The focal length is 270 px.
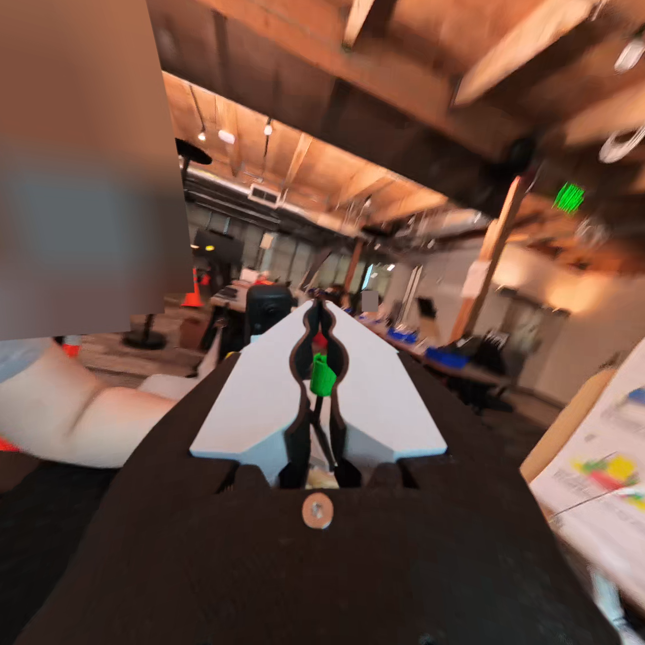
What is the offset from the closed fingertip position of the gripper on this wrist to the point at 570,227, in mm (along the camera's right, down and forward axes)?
(4014, -1525, 4218)

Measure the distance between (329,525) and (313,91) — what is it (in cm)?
376.1

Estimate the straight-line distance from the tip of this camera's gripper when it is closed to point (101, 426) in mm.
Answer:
360

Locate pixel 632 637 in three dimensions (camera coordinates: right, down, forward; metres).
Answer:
(0.393, 0.400, 0.344)

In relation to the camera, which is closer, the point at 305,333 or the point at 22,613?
the point at 305,333

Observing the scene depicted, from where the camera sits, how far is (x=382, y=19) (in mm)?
2409

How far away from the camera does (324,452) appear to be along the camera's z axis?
0.545 ft

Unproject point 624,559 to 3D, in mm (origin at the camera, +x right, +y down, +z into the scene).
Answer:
(305, 239, 273)

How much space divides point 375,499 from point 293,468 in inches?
5.44

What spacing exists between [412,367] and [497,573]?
0.05m

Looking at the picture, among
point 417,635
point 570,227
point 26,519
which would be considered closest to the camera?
point 417,635

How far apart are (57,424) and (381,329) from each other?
11.658ft

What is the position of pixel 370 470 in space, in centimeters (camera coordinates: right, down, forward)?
(1.2, 3.9, 7.0)

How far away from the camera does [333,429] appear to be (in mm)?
76

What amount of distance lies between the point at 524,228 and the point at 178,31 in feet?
18.51

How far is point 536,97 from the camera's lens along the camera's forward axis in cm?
272.2

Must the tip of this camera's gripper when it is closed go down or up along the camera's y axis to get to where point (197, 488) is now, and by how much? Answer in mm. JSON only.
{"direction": "down", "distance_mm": 48}

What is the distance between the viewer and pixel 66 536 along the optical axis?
0.27m

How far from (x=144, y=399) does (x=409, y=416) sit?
1.354 ft

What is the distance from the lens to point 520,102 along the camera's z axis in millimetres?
2841

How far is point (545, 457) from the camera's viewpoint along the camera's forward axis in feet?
1.24

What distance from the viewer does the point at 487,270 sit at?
3.37m

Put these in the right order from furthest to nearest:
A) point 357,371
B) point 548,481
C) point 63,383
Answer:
1. point 548,481
2. point 63,383
3. point 357,371

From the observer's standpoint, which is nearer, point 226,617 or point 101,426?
point 226,617

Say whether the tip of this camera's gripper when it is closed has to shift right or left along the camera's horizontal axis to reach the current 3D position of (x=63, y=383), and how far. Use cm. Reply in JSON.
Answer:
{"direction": "left", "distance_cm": 31.4}

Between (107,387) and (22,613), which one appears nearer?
(22,613)

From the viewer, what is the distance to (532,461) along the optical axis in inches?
15.28
